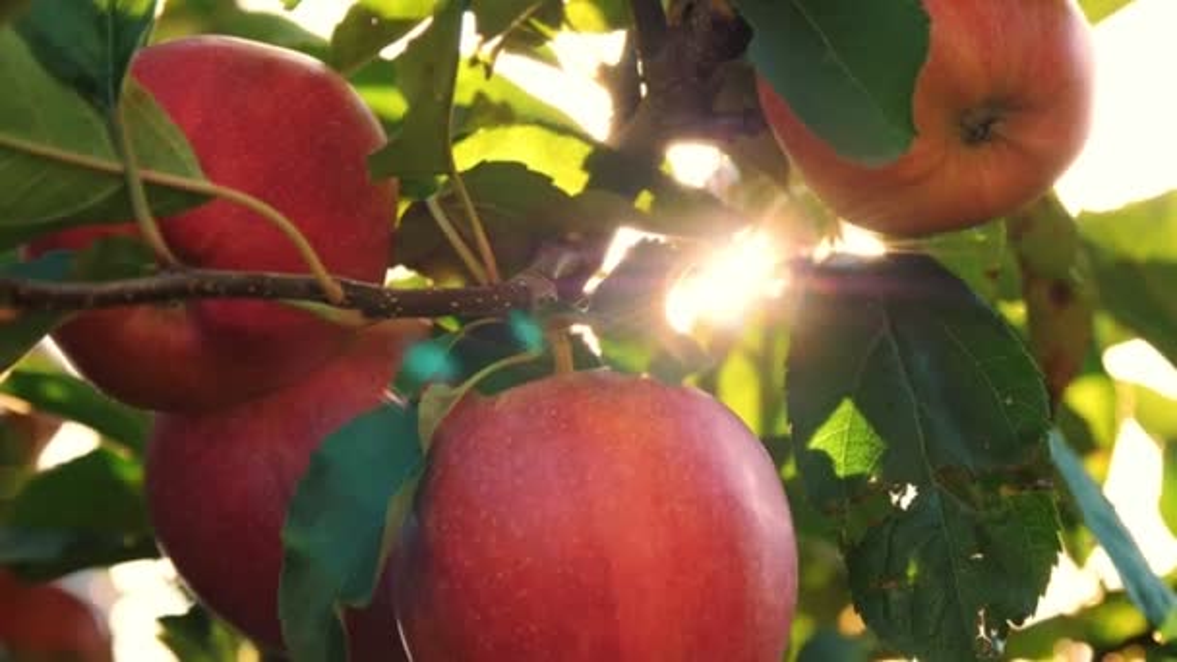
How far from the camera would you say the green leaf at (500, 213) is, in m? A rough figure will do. 0.60
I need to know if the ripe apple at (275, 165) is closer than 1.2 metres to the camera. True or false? True.
